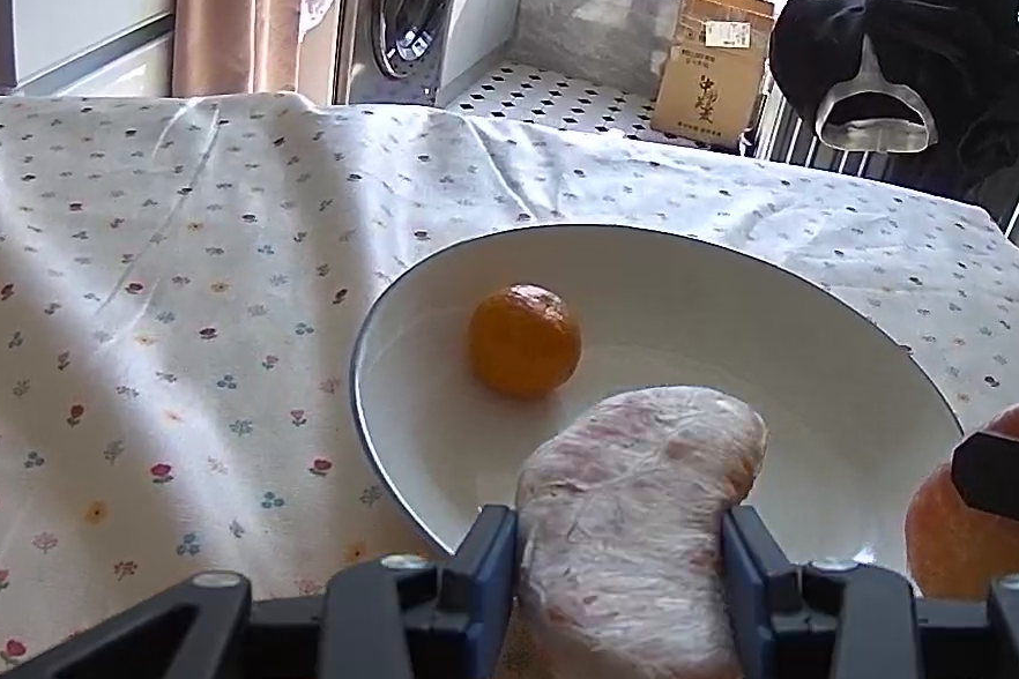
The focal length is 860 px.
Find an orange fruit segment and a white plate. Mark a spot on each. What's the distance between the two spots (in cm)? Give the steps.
Orange fruit segment: at (519, 336), depth ≈ 29.1 cm
White plate: at (860, 425), depth ≈ 31.9 cm
Offset in the image plane ≈ 13.0 cm
Depth offset = 31.9 - 29.1 = 2.8 cm
Total distance = √(offset in the image plane² + depth offset²) = √(13.0² + 2.8²) = 13.3 cm
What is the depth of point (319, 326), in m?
0.320
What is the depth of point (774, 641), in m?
0.096
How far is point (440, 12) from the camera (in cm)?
203.1
